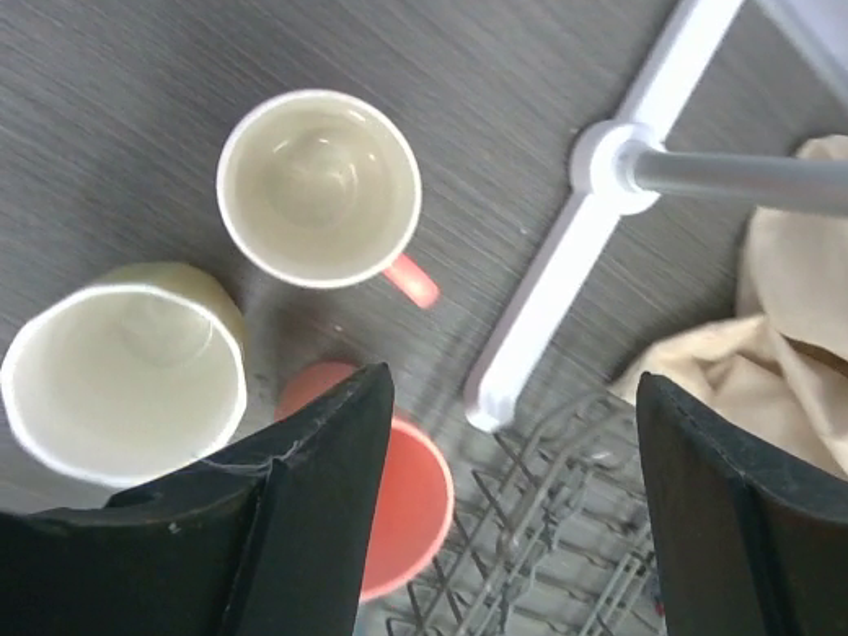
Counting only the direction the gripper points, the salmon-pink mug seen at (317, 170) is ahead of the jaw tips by 20.2 cm.
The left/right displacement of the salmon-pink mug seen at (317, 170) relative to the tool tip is 11.2 cm left.
